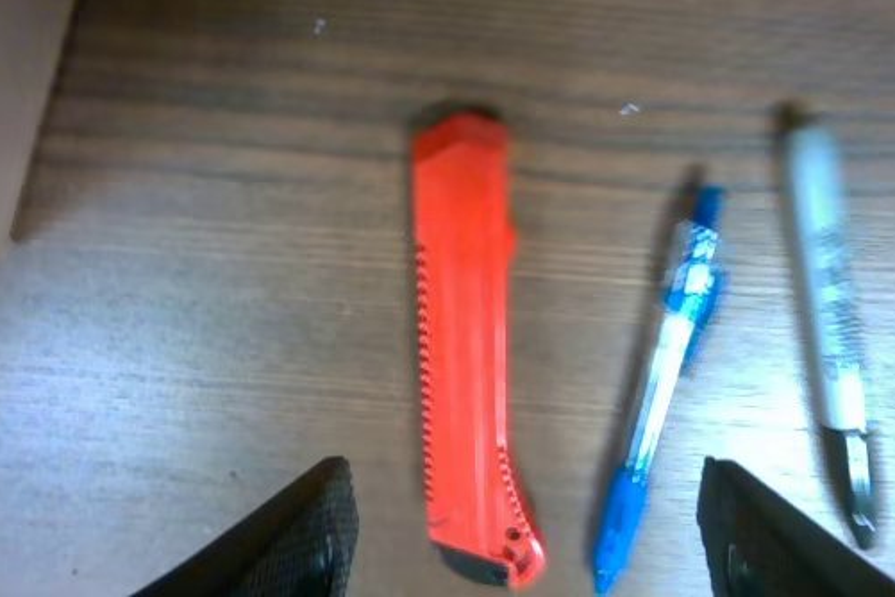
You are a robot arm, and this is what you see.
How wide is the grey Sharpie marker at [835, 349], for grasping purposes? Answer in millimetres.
The grey Sharpie marker at [835, 349]: about 14 mm.
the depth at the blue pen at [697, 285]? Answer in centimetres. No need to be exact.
16 cm or so.
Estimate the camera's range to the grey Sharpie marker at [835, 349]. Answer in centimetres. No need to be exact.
Close to 16 cm.
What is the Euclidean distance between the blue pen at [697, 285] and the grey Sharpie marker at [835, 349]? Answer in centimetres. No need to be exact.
About 4 cm.
